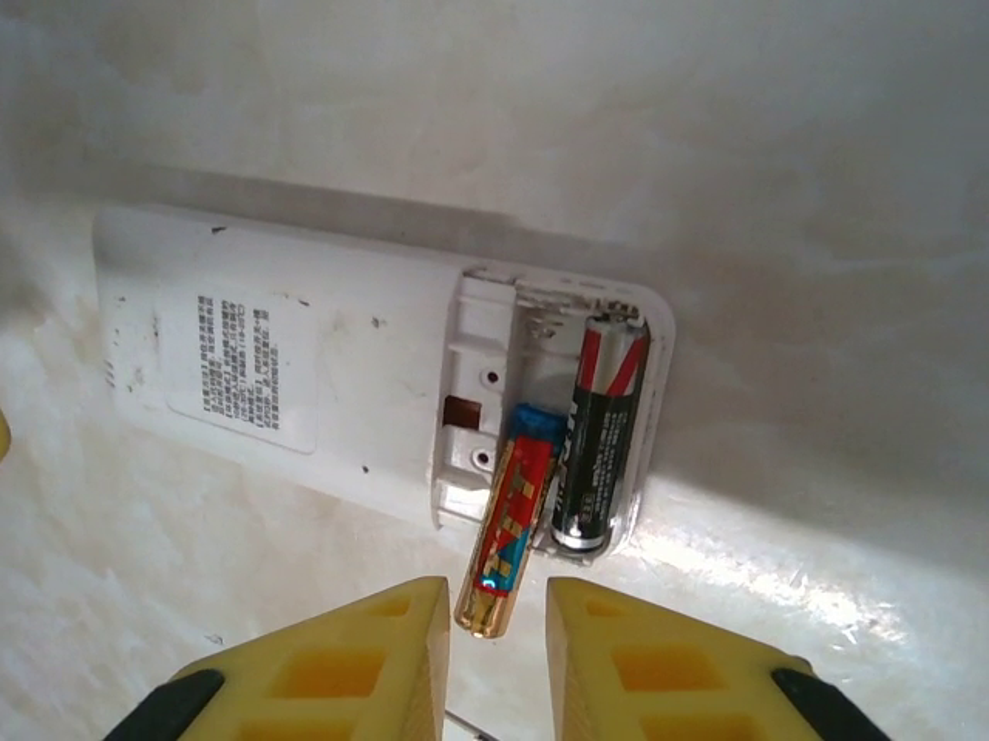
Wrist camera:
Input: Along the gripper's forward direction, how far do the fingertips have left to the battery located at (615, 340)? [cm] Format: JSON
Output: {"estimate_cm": 2.2}
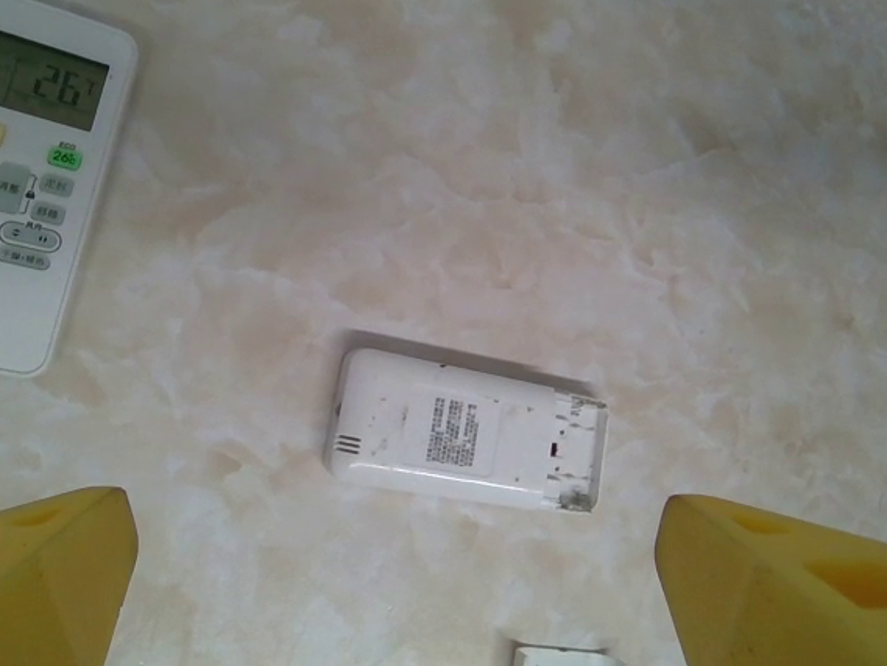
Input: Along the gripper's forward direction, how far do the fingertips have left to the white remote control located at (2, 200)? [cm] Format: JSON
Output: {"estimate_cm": 12.8}
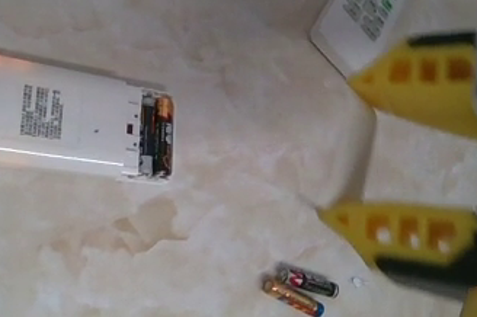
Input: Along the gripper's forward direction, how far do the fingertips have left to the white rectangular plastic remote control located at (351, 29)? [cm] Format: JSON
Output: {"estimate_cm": 33.2}
